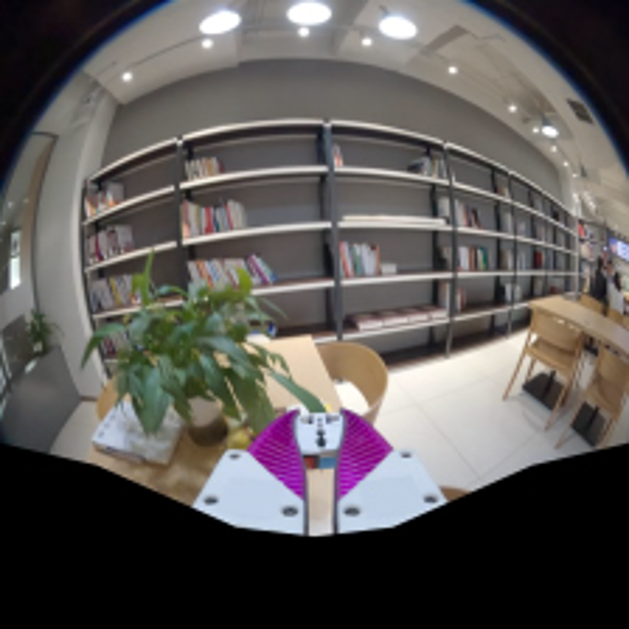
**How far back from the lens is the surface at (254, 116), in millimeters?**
Depth: 1438 mm.

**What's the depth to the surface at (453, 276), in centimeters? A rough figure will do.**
The depth is 188 cm.

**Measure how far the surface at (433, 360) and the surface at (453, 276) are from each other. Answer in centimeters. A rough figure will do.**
Around 79 cm, point to point.

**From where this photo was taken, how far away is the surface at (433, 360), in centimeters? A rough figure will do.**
Approximately 208 cm.

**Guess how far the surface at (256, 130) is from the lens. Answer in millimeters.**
About 1395 mm from the camera.

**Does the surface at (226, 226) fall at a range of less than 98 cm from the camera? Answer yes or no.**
no

